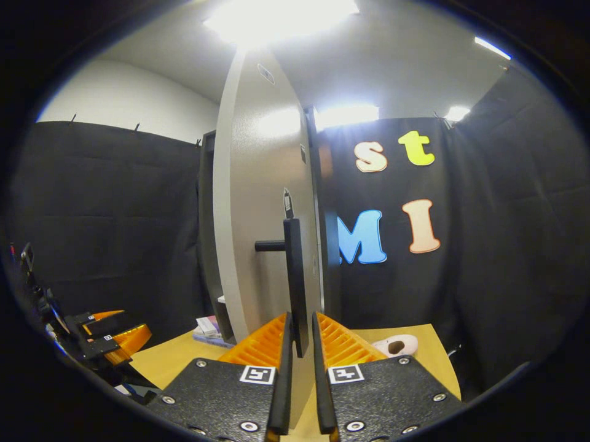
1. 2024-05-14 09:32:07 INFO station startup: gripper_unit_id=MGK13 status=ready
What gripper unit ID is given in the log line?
The gripper unit ID is MGK13.
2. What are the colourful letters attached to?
The colourful letters are on the black curtain at the right.
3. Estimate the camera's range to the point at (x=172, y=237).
~1036 mm
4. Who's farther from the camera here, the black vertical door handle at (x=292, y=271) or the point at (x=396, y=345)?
the point at (x=396, y=345)
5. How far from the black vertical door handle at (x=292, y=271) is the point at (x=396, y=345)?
~630 mm
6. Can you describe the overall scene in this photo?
A wide fisheye view shows a gripper with orange and black fingers in front of a tall grey cabinet-like object with an open door and a black handle. Black curtains hang around the area, with colourful letters on the right side and bright lights on the ceiling. Parts of a light wooden tabletop are visible below.
